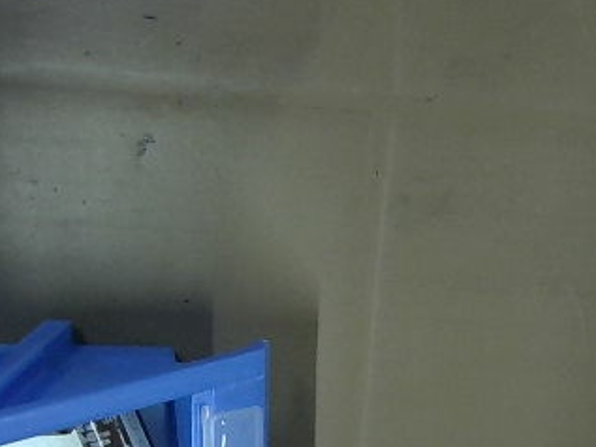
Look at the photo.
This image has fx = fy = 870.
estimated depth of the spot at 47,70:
43.6 centimetres.
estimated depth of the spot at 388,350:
45.3 centimetres.
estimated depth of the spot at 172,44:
43.1 centimetres.
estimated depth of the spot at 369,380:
45.6 centimetres.
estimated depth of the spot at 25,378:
38.2 centimetres.
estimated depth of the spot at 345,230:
44.3 centimetres.
